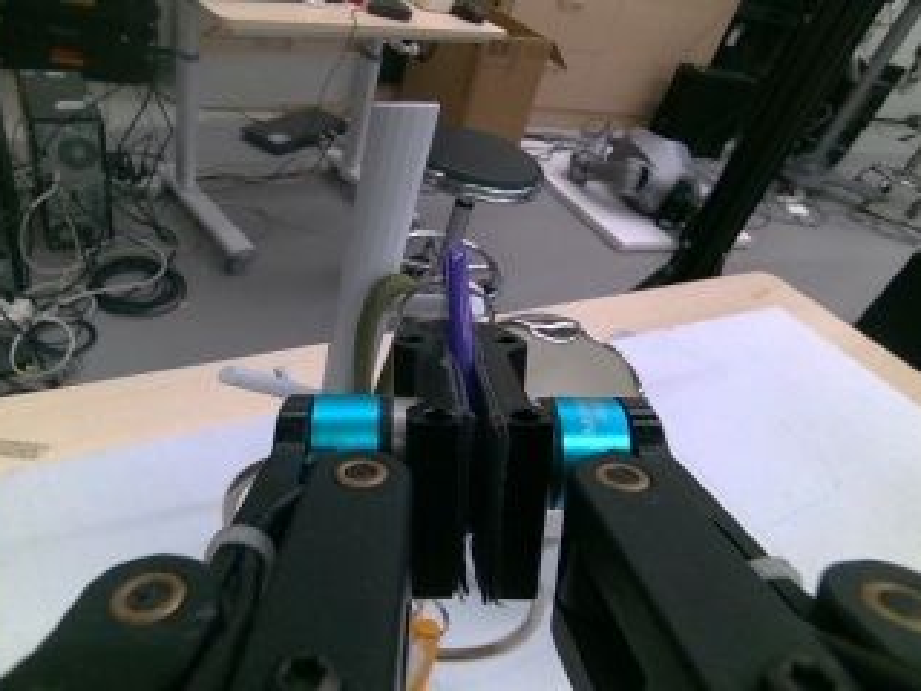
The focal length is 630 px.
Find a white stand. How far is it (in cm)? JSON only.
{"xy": [395, 142], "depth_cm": 18.8}
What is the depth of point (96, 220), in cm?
155.3
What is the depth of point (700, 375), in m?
0.58
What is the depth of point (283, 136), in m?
2.26
